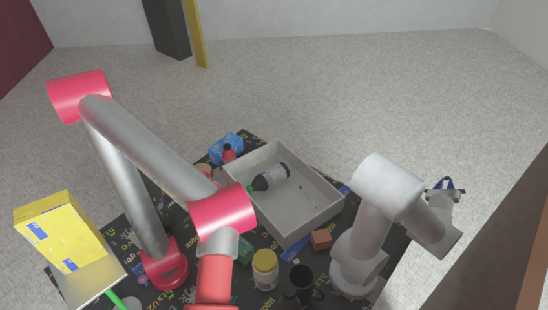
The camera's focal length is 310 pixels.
[INFO] the jar @ column 265, row 269 depth from viewpoint: 32.3 inches.
[INFO] the box @ column 218, row 148 z-depth: 48.9 inches.
[INFO] depth of the block @ column 321, row 239: 38.3 inches.
